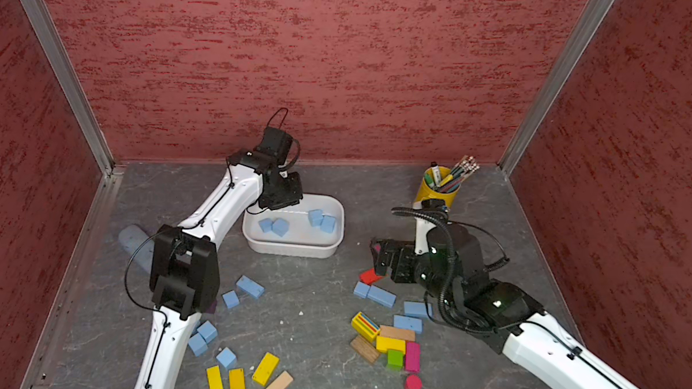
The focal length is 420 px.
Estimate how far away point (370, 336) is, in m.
0.886
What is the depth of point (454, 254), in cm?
56.2
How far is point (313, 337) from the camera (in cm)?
90.6
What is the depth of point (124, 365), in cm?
86.9
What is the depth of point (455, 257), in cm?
56.4
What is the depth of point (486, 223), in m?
1.113
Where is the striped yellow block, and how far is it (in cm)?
(362, 324), 89.9 cm
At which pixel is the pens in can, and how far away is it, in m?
(449, 182), 1.016 m
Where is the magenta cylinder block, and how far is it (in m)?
(412, 384), 0.828 m
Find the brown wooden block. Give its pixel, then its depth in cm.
(359, 343), 88.6 cm
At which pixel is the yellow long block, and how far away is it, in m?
(265, 370), 0.850 m
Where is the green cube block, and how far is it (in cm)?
(395, 361), 84.6 cm
